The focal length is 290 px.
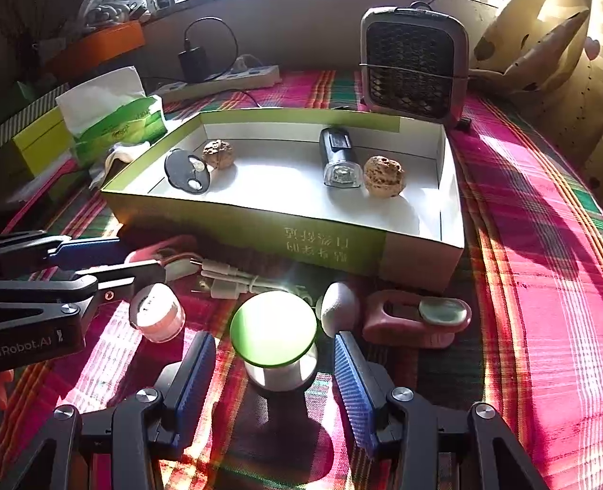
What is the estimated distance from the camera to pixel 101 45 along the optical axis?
39.9 cm

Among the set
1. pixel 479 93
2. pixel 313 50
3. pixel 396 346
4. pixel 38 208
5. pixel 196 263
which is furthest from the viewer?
pixel 313 50

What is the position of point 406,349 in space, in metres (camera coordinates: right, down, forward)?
(0.050, 0.048, 0.125)

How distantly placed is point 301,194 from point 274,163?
5.3cm

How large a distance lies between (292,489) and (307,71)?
612 millimetres

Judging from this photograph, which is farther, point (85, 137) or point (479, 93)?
point (479, 93)

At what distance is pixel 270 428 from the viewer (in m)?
0.104

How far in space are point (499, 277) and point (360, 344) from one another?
9.8cm

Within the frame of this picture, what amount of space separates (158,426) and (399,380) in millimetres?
99

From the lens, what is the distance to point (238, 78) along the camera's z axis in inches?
16.96

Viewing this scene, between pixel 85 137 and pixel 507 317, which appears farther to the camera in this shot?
pixel 85 137

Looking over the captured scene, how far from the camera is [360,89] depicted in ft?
1.312

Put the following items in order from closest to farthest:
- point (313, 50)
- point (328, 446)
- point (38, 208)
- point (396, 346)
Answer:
point (328, 446)
point (396, 346)
point (38, 208)
point (313, 50)

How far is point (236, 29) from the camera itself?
51.1 cm

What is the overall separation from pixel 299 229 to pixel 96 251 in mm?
130

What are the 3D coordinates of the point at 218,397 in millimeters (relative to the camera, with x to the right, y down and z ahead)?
(-36, 68, 115)

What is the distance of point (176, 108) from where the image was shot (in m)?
0.433

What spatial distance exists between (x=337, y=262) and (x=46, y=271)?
0.792 feet

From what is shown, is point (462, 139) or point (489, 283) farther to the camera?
point (462, 139)

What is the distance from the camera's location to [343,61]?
0.528m

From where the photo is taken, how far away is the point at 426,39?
0.213 metres

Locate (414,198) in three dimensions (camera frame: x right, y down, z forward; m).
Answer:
(0.081, -0.033, 0.197)

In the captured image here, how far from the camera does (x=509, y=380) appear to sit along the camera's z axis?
10.4 cm
